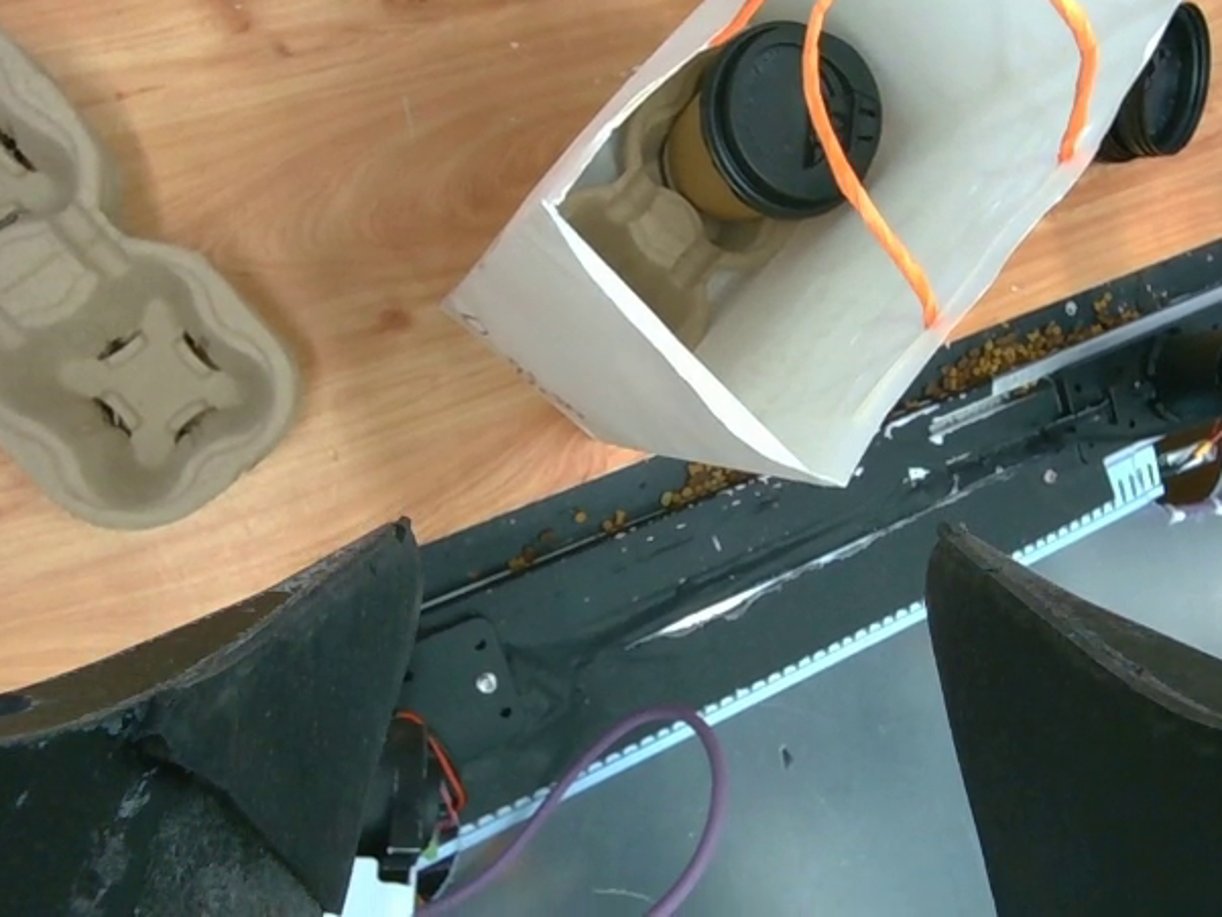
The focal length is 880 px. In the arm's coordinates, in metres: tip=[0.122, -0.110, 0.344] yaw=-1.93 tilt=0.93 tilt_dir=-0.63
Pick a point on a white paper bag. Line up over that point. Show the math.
White paper bag: pixel (800, 346)
Spot straight below the gripper: (457, 465)
Error right in the image ≈ 0.107 m
Error up in the image ≈ 0.051 m
Image right, in the arm's axes = (cos(yaw), sin(yaw)) = (cos(-1.93), sin(-1.93)) = (-0.352, -0.936)
Image up, in the arm's axes = (-sin(yaw), cos(yaw)) = (0.936, -0.352)
Move = error right * image right + error up * image up = 0.107 * (-0.352, -0.936) + 0.051 * (0.936, -0.352) = (0.010, -0.118) m
Goal = tip + move = (0.122, -0.110) + (0.010, -0.118) = (0.132, -0.228) m
Distance to move = sqrt(0.010^2 + (-0.118)^2) = 0.118 m
Lined up already (within 0.02 m)? 0.118 >= 0.02, so no
